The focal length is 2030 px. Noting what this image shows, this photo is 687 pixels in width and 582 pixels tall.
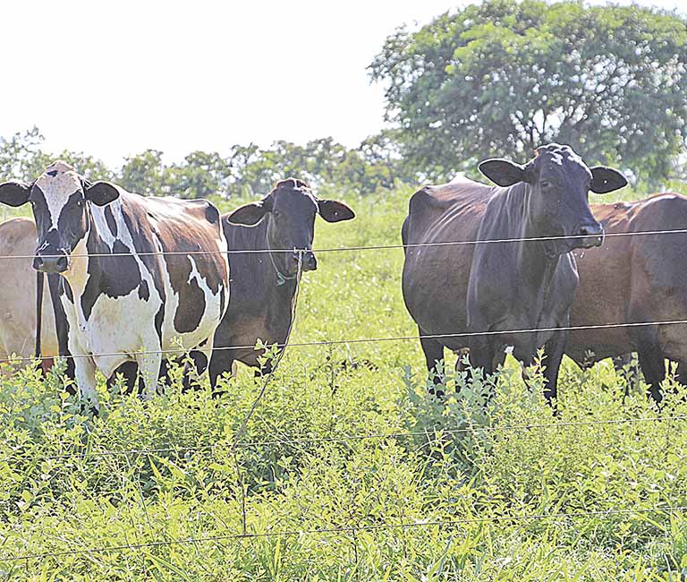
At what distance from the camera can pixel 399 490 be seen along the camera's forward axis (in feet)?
27.0

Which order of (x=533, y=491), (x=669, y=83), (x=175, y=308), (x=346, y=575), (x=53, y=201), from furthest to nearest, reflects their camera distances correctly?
(x=669, y=83)
(x=175, y=308)
(x=53, y=201)
(x=533, y=491)
(x=346, y=575)

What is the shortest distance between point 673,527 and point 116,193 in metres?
4.57

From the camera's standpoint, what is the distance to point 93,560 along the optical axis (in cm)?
763

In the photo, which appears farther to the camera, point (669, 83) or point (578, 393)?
point (669, 83)

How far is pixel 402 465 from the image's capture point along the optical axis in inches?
342

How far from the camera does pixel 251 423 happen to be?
1030 centimetres

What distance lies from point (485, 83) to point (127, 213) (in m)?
42.4

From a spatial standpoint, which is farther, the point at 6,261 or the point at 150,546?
the point at 6,261

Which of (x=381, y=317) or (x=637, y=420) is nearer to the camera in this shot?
(x=637, y=420)

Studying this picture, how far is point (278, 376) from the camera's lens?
10.9 m

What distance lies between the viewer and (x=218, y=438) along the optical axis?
1006cm

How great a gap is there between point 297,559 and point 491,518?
84 centimetres

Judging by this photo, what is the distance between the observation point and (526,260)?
12.7m

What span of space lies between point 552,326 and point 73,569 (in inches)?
230

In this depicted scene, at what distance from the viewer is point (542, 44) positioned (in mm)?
53281

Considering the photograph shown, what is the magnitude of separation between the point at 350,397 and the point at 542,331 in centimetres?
242

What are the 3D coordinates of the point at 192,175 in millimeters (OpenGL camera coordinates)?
(-3626, 2765, -48875)

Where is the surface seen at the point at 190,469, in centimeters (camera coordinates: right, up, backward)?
(-68, -80, -906)

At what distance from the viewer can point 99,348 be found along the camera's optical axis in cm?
1166

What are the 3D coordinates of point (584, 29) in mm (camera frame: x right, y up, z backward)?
(6593, 7131, -55562)

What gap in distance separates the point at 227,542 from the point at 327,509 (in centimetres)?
55

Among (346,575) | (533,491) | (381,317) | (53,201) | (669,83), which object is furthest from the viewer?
(669,83)
